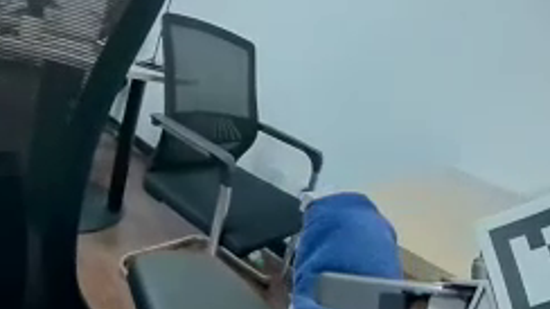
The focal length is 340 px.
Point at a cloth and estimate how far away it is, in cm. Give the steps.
Position in the image: (343, 237)
Endpoints: (296, 254), (397, 254)
Span in pixels = 397 - 296 = 101 px
Actual span ≈ 7.7 cm
Distance from the camera = focal length * actual span / span in pixels = 340 * 7.7 / 101 = 25.9 cm
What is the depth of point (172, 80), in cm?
106.2
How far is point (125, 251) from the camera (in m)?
1.332
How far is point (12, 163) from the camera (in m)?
0.305
